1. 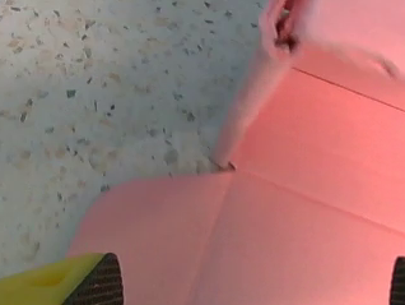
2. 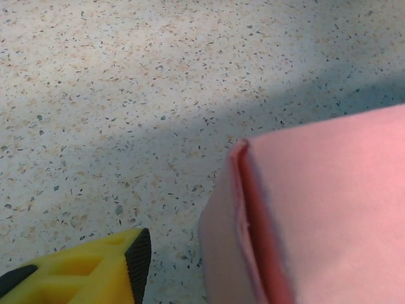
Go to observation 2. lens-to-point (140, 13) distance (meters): 0.204
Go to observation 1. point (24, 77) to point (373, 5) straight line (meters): 0.129
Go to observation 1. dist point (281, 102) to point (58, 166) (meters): 0.075
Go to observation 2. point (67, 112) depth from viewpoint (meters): 0.160
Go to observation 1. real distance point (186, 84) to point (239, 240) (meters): 0.053
